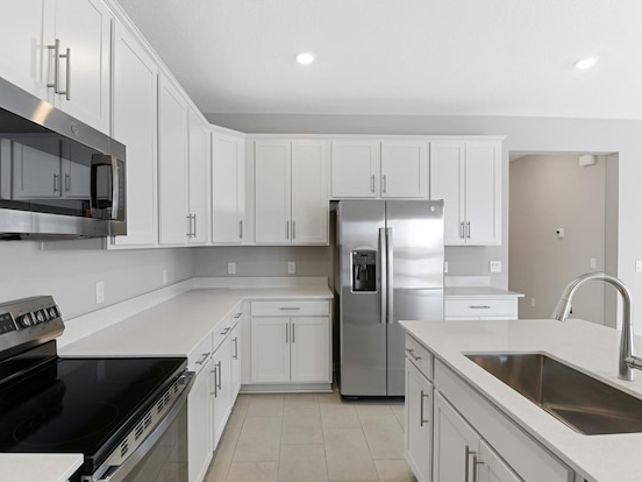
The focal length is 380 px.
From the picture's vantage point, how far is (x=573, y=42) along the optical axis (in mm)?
2628

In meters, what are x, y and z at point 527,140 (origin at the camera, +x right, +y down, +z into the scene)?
(2.19, -1.07, 4.14)

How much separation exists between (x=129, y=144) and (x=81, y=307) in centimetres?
86

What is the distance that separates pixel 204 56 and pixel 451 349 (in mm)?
2521

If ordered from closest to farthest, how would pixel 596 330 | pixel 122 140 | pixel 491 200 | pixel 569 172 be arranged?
pixel 122 140, pixel 596 330, pixel 491 200, pixel 569 172

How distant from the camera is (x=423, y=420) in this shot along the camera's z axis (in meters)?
1.90

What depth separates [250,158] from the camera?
12.0 feet

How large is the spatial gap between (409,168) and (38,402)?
10.9 feet

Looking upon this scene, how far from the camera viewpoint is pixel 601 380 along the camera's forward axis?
1.34m

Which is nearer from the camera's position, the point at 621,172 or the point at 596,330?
the point at 596,330

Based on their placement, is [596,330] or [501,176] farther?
[501,176]

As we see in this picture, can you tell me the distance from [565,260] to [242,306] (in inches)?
162

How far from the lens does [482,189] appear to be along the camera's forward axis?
3.81m

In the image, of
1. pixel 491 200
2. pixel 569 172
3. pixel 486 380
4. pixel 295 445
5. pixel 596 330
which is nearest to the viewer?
pixel 486 380

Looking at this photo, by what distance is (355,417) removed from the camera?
9.92 feet

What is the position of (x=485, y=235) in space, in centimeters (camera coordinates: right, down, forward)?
(162, -5, 383)

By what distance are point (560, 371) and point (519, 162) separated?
5267 millimetres

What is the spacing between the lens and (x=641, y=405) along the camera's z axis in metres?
1.20

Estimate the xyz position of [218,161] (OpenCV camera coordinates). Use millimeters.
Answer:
(-913, -705, 3381)

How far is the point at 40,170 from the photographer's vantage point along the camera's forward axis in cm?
107

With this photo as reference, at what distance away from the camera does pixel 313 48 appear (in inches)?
104

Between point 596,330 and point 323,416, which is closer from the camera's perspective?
point 596,330

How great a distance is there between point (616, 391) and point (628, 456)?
53 cm
